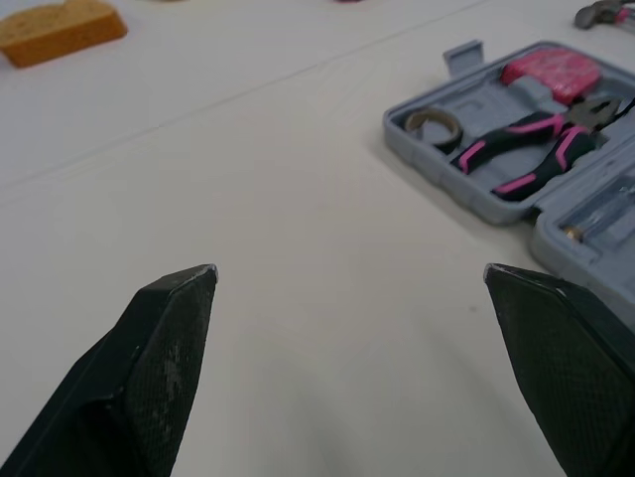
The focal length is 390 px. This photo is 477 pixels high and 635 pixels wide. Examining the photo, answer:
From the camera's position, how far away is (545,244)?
0.672ft

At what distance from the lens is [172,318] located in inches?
2.74

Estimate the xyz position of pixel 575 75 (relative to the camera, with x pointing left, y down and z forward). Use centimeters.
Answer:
(-20.2, -13.0, 30.4)

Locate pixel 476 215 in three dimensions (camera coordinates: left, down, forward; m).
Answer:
(-0.096, -0.015, 0.237)

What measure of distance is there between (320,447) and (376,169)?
0.175m

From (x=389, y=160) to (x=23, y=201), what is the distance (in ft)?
0.848

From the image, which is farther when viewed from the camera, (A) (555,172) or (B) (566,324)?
(A) (555,172)

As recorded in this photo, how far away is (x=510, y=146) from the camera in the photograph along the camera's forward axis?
264 mm

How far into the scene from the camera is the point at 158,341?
0.064m

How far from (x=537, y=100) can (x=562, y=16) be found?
0.659 feet

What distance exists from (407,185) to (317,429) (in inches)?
6.27

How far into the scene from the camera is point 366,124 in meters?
0.300

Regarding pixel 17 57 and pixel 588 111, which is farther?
pixel 17 57

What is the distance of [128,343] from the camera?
61mm

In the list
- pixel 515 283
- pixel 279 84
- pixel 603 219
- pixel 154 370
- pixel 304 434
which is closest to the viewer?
pixel 154 370

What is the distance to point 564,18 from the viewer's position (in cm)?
41.0

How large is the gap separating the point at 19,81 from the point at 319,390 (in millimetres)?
429

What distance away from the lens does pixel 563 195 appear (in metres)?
0.226

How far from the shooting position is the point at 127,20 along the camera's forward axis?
469 mm

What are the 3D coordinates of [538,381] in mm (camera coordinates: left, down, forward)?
(-44, 29, 79)

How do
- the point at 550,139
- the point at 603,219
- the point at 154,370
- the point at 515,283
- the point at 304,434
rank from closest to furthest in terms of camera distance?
the point at 154,370, the point at 515,283, the point at 304,434, the point at 603,219, the point at 550,139

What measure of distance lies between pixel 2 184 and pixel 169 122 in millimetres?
128

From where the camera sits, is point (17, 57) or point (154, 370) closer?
point (154, 370)
